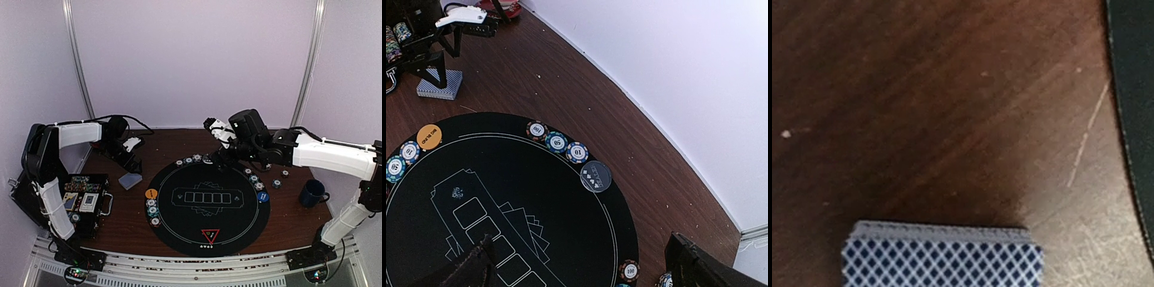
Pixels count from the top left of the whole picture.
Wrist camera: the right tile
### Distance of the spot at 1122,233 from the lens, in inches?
6 in.

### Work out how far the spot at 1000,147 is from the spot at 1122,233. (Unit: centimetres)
6 cm.

